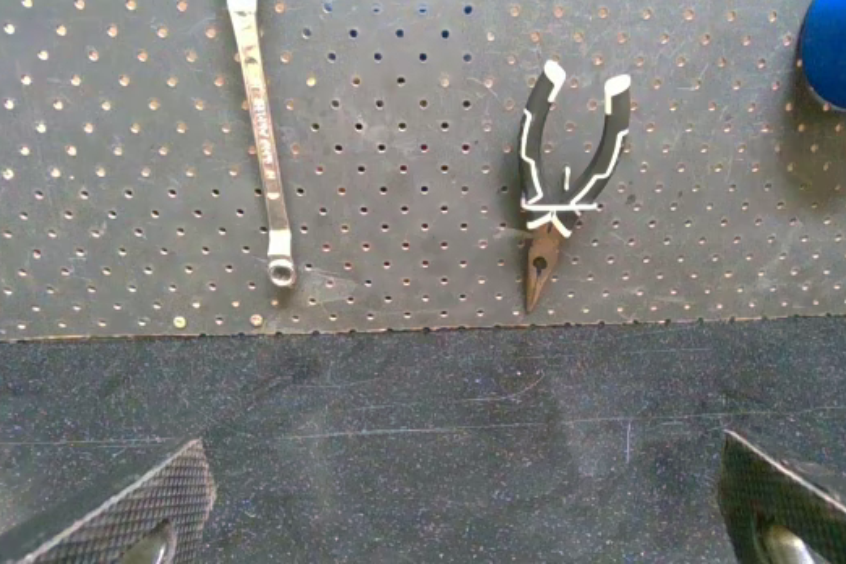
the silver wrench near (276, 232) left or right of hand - left
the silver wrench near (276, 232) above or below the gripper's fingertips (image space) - above
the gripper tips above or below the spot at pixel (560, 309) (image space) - below
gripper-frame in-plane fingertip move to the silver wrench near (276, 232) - left by 4.9in, then down by 2.0in
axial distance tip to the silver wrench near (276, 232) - 9.0in
